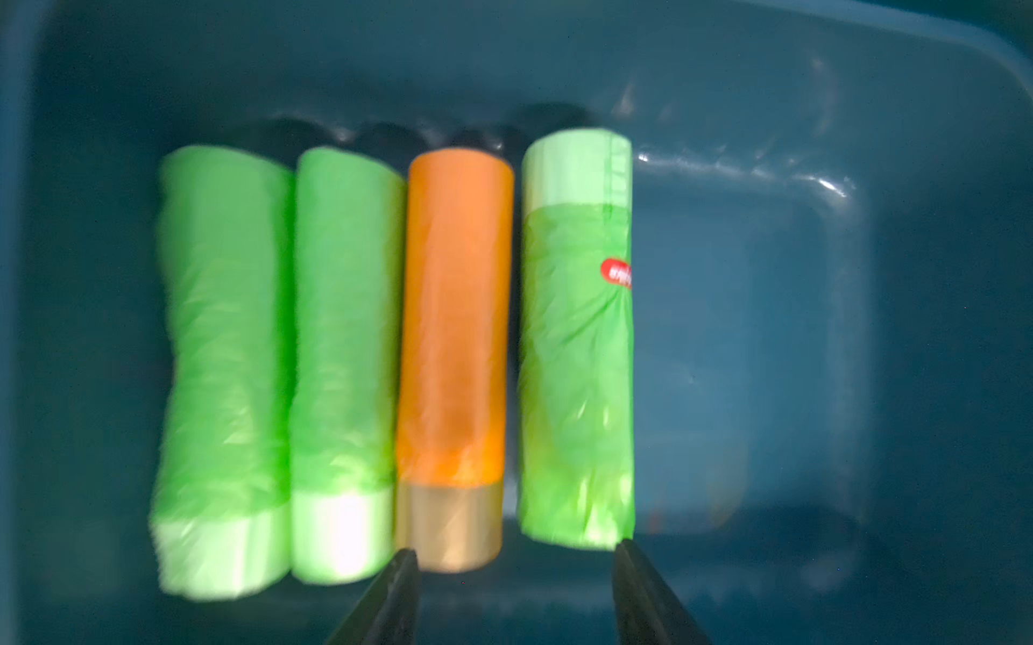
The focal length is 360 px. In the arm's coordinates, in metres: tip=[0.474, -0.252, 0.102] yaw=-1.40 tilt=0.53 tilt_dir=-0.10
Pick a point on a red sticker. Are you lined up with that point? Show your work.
Red sticker: at (616, 271)
Spot straight below the gripper: (492, 491)
Offset right in the image ≈ 0.046 m
Offset up in the image ≈ 0.078 m
Image right, in the arm's axes = (cos(yaw), sin(yaw)) = (cos(-1.40), sin(-1.40)) = (0.170, -0.985)
Image up, in the arm's axes = (-sin(yaw), cos(yaw)) = (0.985, 0.170)
Move = offset right · image right + offset up · image up = 0.046 · (0.170, -0.985) + 0.078 · (0.985, 0.170) = (0.085, -0.032) m
Goal = tip + move = (0.474, -0.252) + (0.085, -0.032) = (0.559, -0.284) m
Distance to move = √(0.085² + (-0.032)²) = 0.091 m
Lined up (within 0.02 m)? 0.091 ≥ 0.02, so no
